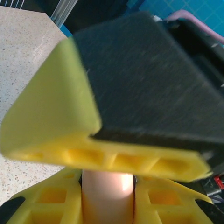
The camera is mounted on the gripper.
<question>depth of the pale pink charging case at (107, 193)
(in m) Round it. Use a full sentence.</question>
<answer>The z-distance from the camera to the pale pink charging case at (107, 193) is 0.06 metres.</answer>
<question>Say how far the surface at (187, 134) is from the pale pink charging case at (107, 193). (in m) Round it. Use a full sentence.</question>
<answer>The surface at (187, 134) and the pale pink charging case at (107, 193) sit about 0.04 metres from each other.</answer>
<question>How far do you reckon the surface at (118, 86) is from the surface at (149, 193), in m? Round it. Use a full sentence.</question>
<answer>Measured in 3D, the distance from the surface at (118, 86) to the surface at (149, 193) is 0.05 metres.</answer>
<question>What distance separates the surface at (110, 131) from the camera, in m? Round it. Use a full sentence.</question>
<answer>The surface at (110, 131) is at a depth of 0.04 metres.</answer>
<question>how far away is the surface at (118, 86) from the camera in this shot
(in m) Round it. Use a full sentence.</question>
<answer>In camera coordinates, the surface at (118, 86) has a depth of 0.04 metres.</answer>
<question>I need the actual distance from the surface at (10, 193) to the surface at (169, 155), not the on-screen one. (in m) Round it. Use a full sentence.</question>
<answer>The distance separating the surface at (10, 193) and the surface at (169, 155) is roughly 0.28 metres.</answer>
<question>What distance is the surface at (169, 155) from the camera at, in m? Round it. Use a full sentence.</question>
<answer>The surface at (169, 155) is at a depth of 0.04 metres.</answer>
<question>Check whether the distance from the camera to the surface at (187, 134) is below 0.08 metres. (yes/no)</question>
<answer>Yes</answer>
